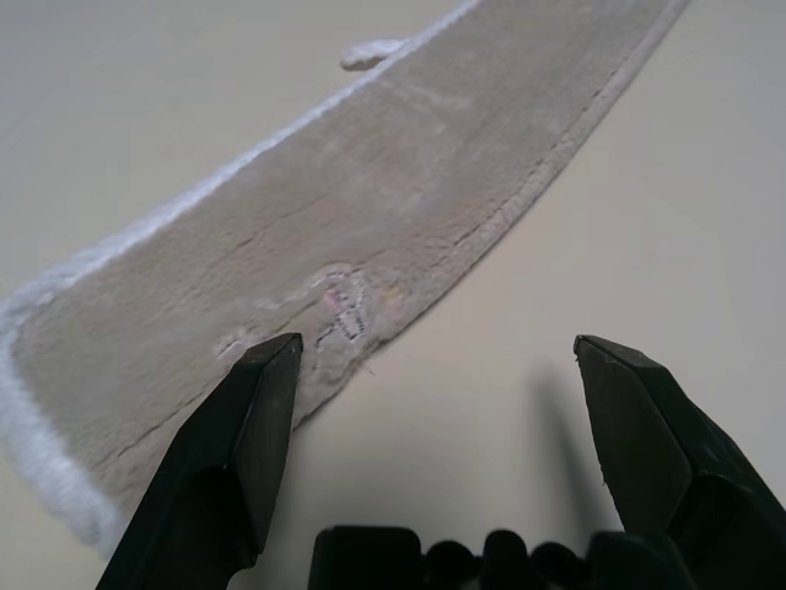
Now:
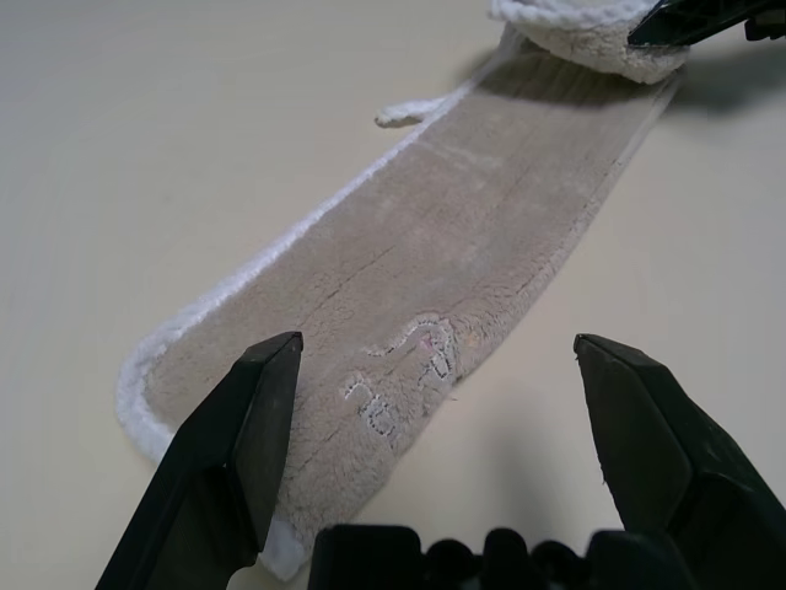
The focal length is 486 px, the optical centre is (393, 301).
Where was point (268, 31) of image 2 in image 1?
out of view
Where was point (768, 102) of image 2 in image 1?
out of view
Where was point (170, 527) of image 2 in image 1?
on the gripper
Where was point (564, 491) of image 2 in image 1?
[492, 480]
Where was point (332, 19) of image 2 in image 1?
out of view
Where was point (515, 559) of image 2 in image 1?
on the gripper
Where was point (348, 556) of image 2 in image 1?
on the gripper
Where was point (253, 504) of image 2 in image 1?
on the gripper
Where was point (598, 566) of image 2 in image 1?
on the gripper
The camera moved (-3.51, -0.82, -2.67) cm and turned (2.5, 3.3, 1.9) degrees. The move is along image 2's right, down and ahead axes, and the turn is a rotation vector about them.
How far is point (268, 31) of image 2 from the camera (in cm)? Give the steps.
In image 1: out of view, so can't triangulate
Depth by eye ≈ 42.2 cm
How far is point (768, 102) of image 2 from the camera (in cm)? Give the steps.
In image 1: out of view, so can't triangulate
Depth by eye ≈ 29.7 cm
